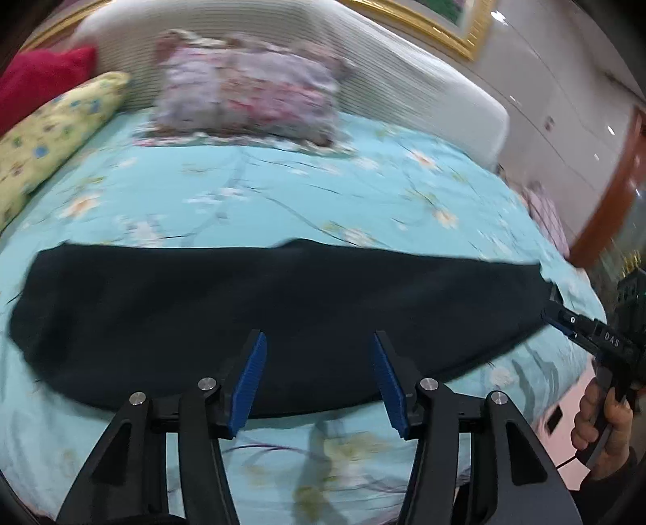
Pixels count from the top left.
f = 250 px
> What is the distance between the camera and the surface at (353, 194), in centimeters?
Its depth is about 37.3cm.
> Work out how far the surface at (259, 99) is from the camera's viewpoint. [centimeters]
37.2cm.
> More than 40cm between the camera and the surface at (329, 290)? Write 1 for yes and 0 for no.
0
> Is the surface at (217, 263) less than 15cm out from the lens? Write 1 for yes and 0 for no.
0
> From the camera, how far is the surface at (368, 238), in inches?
About 12.1in from the camera.
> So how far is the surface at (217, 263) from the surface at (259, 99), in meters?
It comes to 0.357m.
